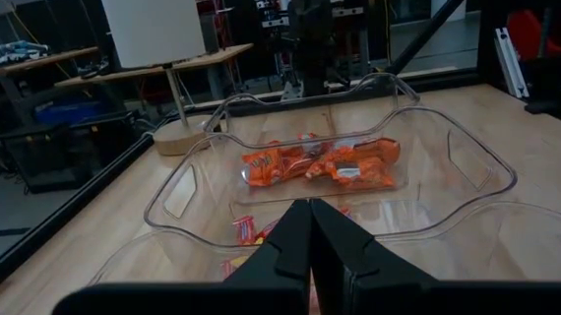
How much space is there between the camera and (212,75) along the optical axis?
9.897 ft

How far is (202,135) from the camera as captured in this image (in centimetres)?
61.7

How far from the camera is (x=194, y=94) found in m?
3.325

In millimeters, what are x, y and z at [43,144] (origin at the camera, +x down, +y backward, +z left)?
(-103, -2416, 1833)

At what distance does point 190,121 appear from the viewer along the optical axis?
684 mm

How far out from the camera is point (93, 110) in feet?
9.175

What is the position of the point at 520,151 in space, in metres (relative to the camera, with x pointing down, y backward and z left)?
(-0.008, -0.418, -0.313)

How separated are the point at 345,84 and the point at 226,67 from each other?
2591 mm

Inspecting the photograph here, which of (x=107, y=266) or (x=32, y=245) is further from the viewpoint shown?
(x=32, y=245)

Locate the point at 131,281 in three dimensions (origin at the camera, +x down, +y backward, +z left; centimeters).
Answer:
(12.9, -32.8, 15.6)

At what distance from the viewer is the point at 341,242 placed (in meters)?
0.074

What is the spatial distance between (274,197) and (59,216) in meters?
0.316

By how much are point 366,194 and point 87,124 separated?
246.0 cm

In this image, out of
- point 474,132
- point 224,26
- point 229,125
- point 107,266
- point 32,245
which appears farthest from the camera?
point 224,26

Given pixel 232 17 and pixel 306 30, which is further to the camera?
pixel 232 17

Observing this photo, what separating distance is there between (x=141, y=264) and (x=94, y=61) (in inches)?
143.59

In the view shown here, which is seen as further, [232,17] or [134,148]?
[232,17]

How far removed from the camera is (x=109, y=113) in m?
2.537

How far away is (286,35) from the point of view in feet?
1.833

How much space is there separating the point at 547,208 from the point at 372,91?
1.492ft

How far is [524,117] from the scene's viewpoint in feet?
1.641

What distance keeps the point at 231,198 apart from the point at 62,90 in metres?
3.257

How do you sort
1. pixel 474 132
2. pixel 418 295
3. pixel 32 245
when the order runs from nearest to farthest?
pixel 418 295 < pixel 32 245 < pixel 474 132
